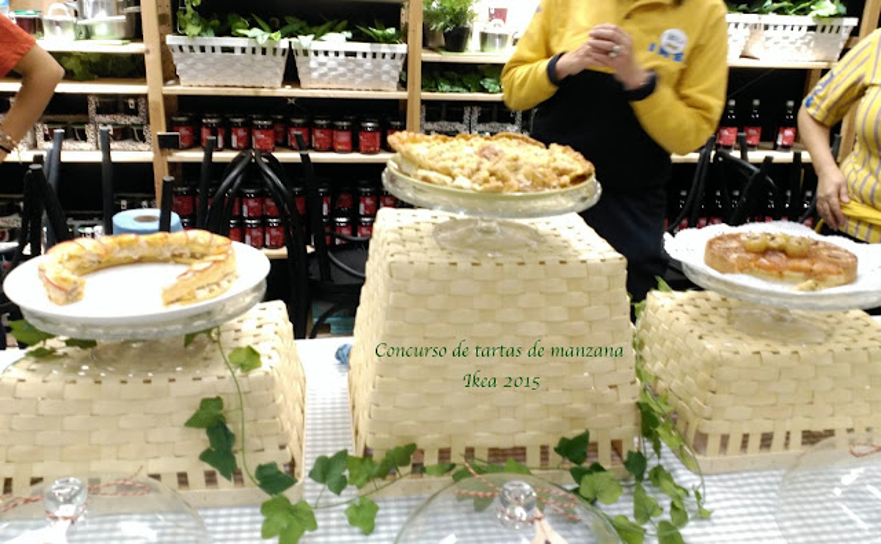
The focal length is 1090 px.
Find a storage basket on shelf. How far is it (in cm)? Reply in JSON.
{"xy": [227, 61], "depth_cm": 295.8}
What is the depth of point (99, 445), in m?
1.333
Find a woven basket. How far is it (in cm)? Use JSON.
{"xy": [492, 318], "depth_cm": 137.6}
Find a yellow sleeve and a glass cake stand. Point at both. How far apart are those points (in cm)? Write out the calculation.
Yellow sleeve: pixel (844, 83), depth: about 225.3 cm
Glass cake stand: pixel (487, 211), depth: about 134.5 cm
Gap across the image: about 83.9 cm
Depth gap = 225.3 - 134.5 = 90.8 cm
Straight-line distance = sqrt(gap across the image^2 + depth gap^2) = sqrt(83.9^2 + 90.8^2) = 123.6 cm
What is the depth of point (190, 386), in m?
1.323
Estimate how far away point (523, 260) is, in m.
1.377
